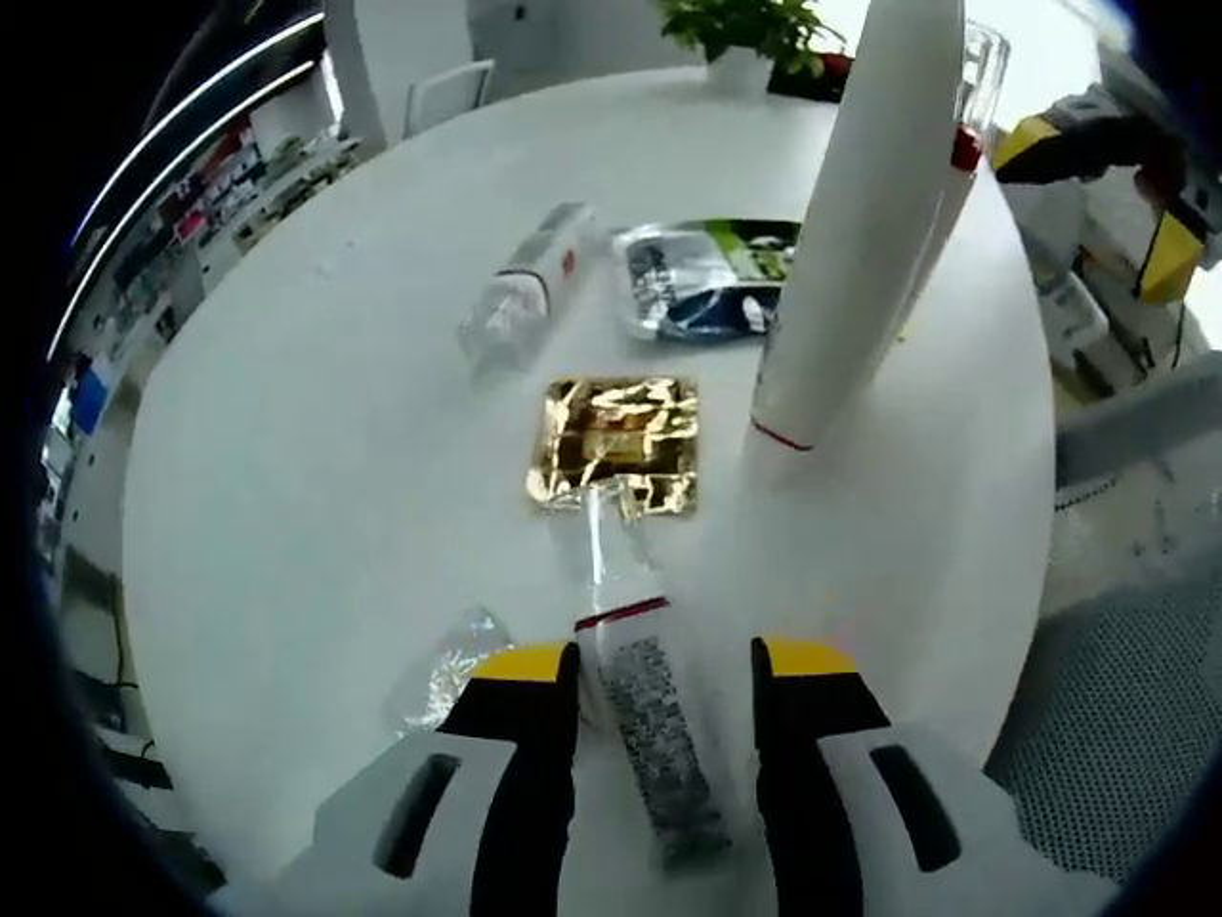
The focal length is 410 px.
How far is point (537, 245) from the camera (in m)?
0.186
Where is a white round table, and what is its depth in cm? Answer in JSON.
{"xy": [308, 459], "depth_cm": 16.2}
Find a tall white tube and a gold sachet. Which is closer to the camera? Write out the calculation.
Tall white tube: pixel (860, 211), depth: about 5.2 cm
Gold sachet: pixel (613, 444), depth: about 16.0 cm
Depths: 5.2 < 16.0
Closer: tall white tube
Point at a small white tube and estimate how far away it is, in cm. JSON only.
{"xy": [527, 304], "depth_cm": 17.6}
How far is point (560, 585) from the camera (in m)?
0.135
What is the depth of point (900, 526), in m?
0.141
